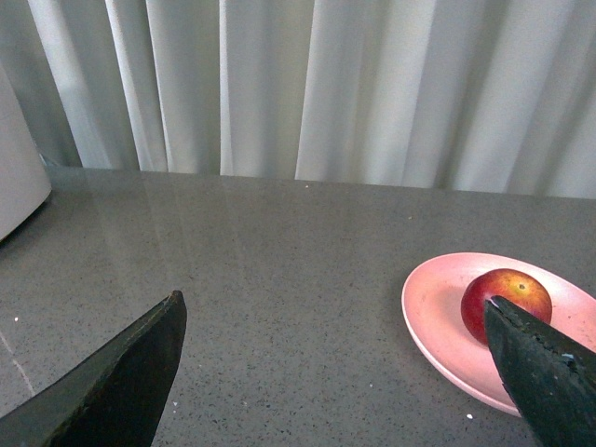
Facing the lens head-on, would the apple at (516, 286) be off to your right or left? Left
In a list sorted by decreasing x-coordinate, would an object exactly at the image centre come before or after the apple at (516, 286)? After
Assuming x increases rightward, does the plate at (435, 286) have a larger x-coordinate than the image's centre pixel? Yes
